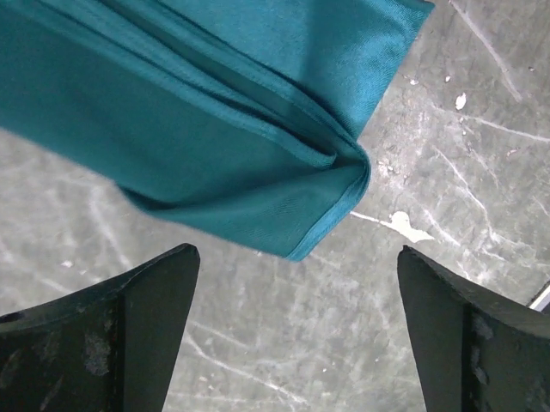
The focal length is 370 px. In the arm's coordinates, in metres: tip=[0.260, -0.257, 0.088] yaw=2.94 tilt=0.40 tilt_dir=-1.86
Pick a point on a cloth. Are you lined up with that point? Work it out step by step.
Cloth: at (206, 99)
Where the gripper would land: (296, 189)
Gap right in the image: about -0.045 m
Gap up in the image: about 0.046 m
Image right, in the arm's axes = (cos(yaw), sin(yaw)) = (cos(2.94), sin(2.94)) = (-0.980, 0.200)
Image up, in the arm's axes = (-sin(yaw), cos(yaw)) = (-0.200, -0.980)
Move = gap right * image right + gap up * image up = -0.045 * (-0.980, 0.200) + 0.046 * (-0.200, -0.980) = (0.035, -0.054) m
New position = tip + move = (0.260, -0.257) + (0.035, -0.054) = (0.295, -0.311) m
Distance to move = sqrt(0.035^2 + (-0.054)^2) = 0.064 m
Lined up (within 0.02 m)? 0.064 >= 0.02, so no
